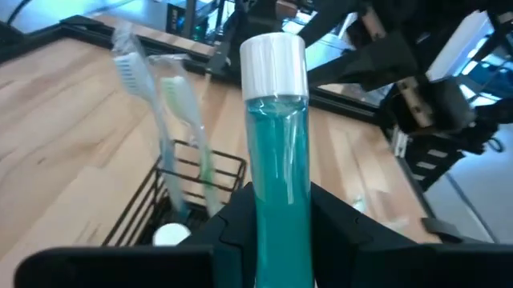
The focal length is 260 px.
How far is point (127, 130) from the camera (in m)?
0.37
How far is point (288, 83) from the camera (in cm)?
8.2
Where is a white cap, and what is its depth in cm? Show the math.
Location: (273, 63)
Edge pixels: (241, 67), (306, 63)
Span in pixels = √((306 - 241)² + (67 - 63)²) = 65 px
Physical span ≈ 2.2 cm
Depth = focal length × physical span / span in pixels = 260 × 2.2 / 65 = 8.8 cm
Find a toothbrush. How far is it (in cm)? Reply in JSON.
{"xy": [138, 82], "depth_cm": 16.0}
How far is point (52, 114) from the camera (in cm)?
35.8
